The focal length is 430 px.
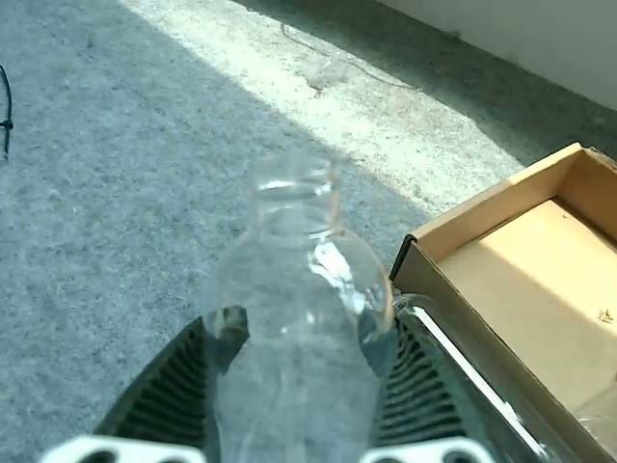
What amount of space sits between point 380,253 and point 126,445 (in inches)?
7.80

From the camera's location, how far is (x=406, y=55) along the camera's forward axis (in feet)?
1.33

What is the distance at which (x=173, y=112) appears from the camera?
319 mm

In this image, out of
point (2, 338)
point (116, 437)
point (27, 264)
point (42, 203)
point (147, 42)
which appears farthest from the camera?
point (147, 42)

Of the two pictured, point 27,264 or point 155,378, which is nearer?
point 155,378

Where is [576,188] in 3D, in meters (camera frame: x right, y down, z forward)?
(0.169, -0.028, 0.286)

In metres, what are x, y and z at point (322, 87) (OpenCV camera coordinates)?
(0.002, -0.120, 0.360)

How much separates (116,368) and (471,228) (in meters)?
0.20

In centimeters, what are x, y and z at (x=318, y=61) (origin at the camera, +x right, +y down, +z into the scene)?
(-0.1, -15.1, 38.4)

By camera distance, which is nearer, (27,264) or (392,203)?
(27,264)

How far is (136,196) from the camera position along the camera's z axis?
265 mm

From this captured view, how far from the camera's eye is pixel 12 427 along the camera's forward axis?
179mm

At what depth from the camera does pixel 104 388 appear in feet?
0.63

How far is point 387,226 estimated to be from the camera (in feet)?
0.89

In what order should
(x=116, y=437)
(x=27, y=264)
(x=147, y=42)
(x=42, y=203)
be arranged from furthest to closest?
1. (x=147, y=42)
2. (x=42, y=203)
3. (x=27, y=264)
4. (x=116, y=437)

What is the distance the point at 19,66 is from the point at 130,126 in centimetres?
12.0

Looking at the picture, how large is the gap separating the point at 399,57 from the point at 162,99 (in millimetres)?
215

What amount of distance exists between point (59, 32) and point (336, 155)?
0.889ft

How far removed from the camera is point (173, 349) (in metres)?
0.10

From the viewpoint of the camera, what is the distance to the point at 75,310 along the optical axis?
0.21 meters

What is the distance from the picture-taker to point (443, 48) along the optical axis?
422 millimetres

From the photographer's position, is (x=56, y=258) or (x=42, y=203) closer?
(x=56, y=258)

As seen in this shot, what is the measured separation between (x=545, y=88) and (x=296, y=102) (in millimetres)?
230
